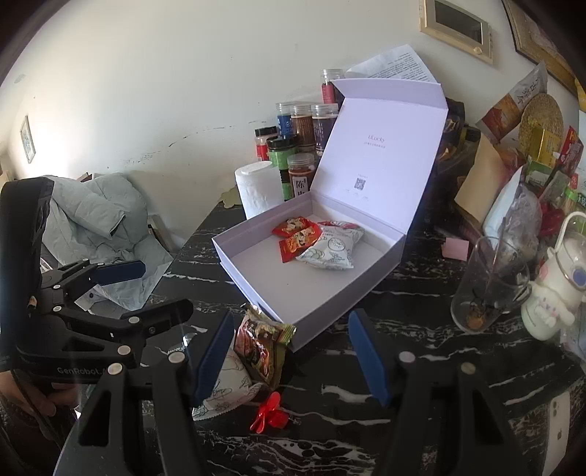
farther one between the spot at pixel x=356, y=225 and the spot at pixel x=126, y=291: the spot at pixel x=126, y=291
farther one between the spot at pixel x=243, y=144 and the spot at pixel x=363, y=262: the spot at pixel x=243, y=144
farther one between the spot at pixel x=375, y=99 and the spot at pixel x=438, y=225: the spot at pixel x=438, y=225
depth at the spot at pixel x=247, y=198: 42 centimeters
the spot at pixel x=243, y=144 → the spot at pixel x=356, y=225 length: 44 centimeters
